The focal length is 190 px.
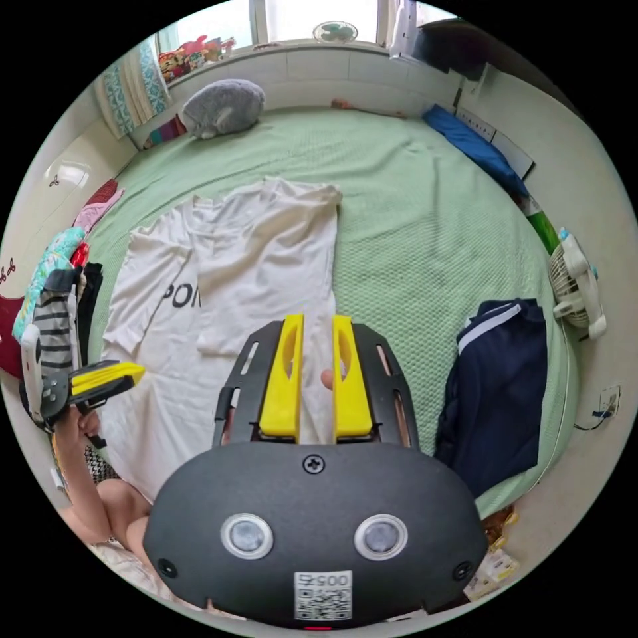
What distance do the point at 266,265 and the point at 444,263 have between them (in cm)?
30.1

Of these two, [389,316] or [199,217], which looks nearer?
[389,316]

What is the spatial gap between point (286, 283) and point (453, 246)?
32.0cm

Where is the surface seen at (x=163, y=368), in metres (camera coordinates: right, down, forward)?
(-0.258, 0.074, 0.231)

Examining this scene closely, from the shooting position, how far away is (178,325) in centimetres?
24.9

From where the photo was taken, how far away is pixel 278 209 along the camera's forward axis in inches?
11.99

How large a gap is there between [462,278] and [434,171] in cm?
37.9

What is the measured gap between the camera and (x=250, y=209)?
1.009 ft

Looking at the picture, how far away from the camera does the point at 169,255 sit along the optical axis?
0.286m

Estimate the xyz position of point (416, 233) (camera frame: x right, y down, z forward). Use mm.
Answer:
(167, -157, 281)

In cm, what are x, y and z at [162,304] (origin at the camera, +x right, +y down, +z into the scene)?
(-28.8, -3.3, 26.3)

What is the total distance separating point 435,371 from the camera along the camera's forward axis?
21.9 cm

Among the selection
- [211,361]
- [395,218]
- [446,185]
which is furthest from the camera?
[446,185]

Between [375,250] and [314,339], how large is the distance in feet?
0.550

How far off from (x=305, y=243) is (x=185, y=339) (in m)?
0.242

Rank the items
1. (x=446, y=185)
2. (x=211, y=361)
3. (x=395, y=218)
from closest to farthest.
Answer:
(x=211, y=361) → (x=395, y=218) → (x=446, y=185)

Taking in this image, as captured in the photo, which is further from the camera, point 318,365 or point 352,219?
point 352,219

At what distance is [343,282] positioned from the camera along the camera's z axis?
0.835 feet

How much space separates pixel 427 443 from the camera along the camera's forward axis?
7.83 inches

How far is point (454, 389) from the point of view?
19.4 centimetres

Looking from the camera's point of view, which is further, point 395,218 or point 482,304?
point 395,218

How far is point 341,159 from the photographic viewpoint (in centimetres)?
38.3

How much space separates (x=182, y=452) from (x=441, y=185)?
785 mm
